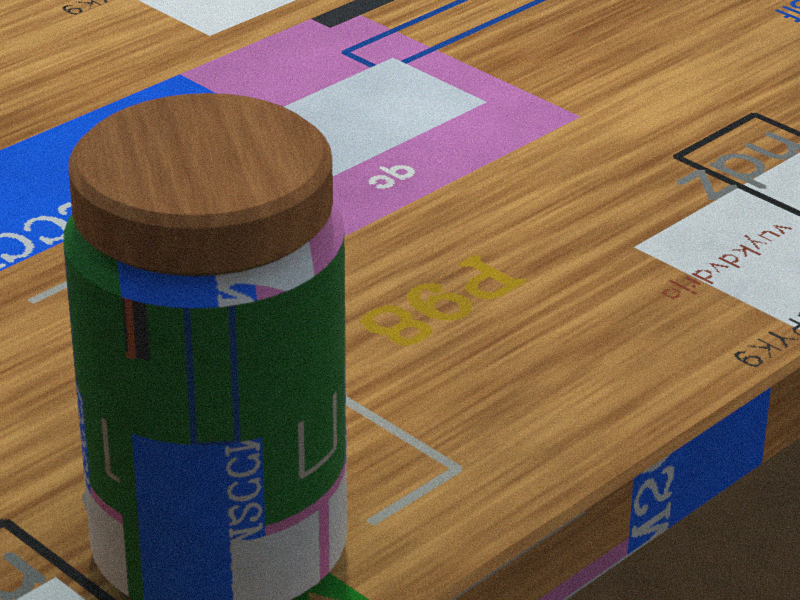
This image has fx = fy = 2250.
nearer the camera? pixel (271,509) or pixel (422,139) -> pixel (271,509)
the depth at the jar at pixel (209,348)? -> 47.3 cm
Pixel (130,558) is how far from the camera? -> 51.3 cm
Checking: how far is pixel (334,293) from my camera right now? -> 48.9 cm
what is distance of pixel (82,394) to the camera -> 50.1 cm
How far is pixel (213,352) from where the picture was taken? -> 47.4 cm
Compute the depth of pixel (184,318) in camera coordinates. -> 46.9 cm
